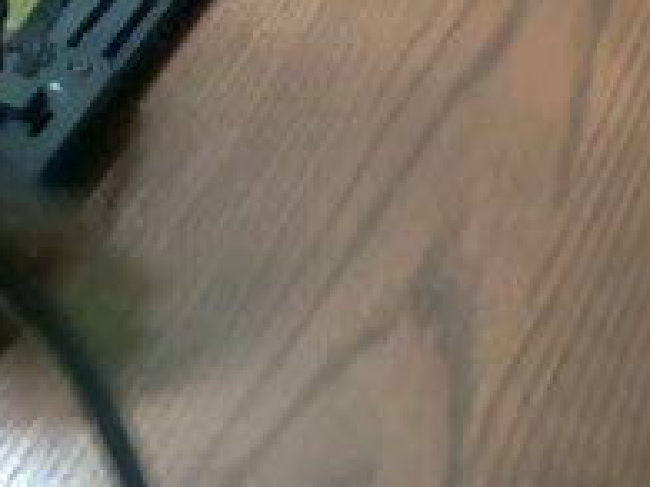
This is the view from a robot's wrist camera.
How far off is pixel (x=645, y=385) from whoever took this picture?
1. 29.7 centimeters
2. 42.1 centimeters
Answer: 2
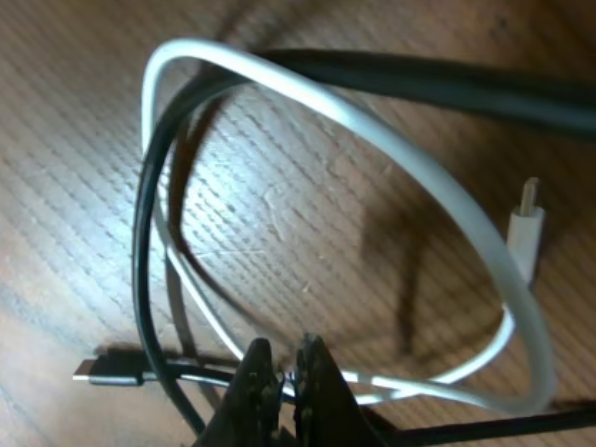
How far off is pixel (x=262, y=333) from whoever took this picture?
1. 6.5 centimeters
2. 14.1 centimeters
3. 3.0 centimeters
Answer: 2
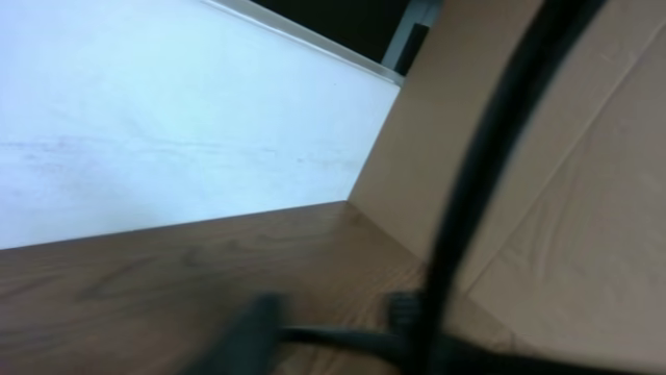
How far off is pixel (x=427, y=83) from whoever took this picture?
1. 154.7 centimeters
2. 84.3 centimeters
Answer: 2
